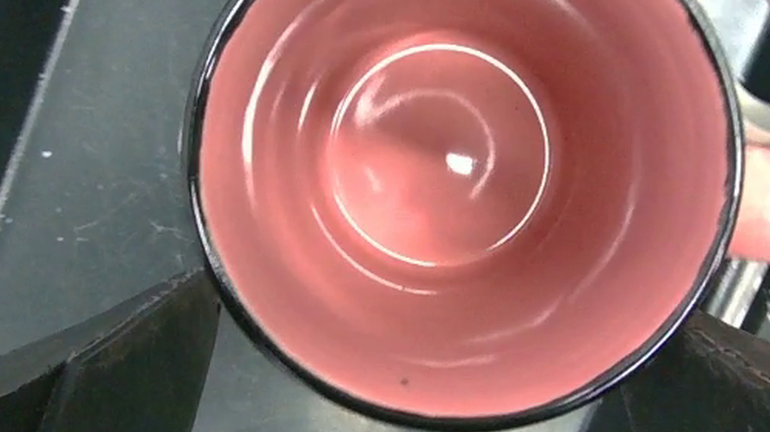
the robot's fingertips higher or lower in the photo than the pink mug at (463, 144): Lower
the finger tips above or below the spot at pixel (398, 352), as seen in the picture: Above
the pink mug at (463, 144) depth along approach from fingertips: 16 millimeters
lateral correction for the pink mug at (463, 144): Right
